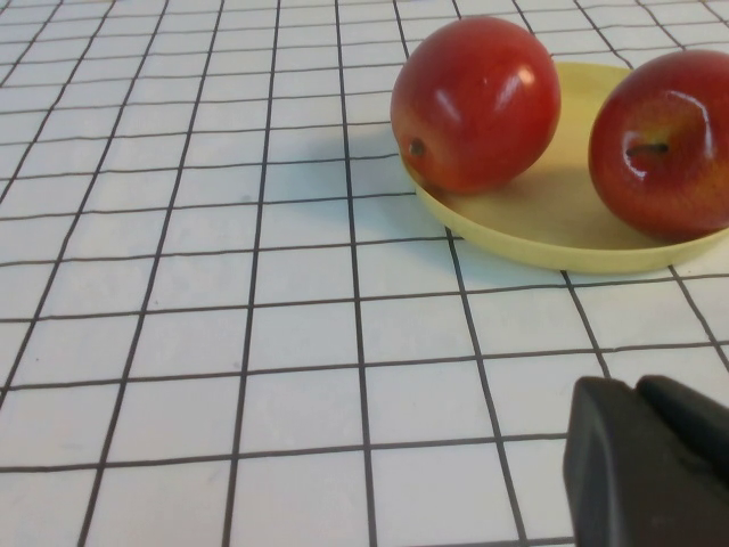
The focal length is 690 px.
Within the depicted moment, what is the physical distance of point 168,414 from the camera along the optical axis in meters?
0.267

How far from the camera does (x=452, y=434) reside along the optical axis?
9.99 inches

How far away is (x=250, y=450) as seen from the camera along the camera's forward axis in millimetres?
253

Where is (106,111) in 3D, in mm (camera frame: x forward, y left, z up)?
(454, 166, 112)

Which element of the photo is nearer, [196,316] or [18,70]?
[196,316]

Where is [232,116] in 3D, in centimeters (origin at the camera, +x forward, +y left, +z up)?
(44.1, 8.1, 10.6)

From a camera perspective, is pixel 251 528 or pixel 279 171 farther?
pixel 279 171

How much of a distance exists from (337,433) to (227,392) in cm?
4.9

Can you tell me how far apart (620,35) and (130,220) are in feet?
1.210

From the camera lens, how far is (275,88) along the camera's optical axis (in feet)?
1.535

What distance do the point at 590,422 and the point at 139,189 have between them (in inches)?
13.17

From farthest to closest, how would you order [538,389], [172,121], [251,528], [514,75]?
[172,121] > [514,75] > [538,389] > [251,528]

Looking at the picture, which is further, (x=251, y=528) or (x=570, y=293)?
(x=570, y=293)

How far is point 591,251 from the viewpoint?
28.9cm

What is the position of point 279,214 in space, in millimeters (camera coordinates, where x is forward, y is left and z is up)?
(361, 42, 36)

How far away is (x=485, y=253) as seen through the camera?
1.078 feet

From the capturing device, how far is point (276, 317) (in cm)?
30.4

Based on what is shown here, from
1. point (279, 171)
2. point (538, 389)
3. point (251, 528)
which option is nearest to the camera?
point (251, 528)

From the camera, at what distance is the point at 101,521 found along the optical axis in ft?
0.771

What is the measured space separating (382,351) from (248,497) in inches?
3.18

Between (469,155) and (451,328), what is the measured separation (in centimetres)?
8.5

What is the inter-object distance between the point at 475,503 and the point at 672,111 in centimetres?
17.2

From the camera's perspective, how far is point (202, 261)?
335mm
